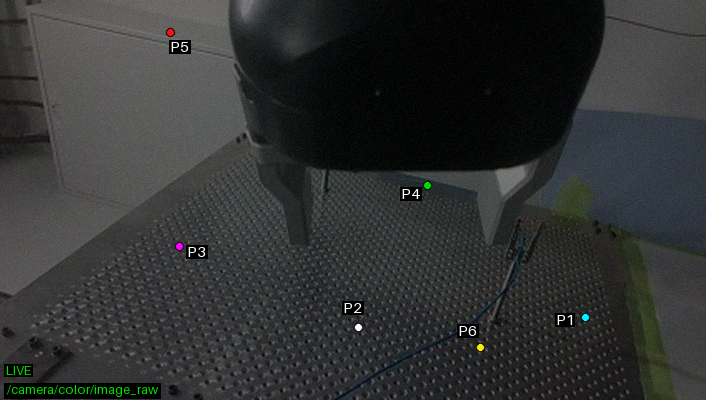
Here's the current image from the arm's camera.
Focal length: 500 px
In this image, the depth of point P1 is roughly 0.76 metres.
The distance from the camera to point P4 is 1.06 metres.
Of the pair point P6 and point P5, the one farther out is point P5.
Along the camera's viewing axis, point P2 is 0.67 metres out.
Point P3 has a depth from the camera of 0.76 metres.
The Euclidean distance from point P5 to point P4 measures 1.08 metres.
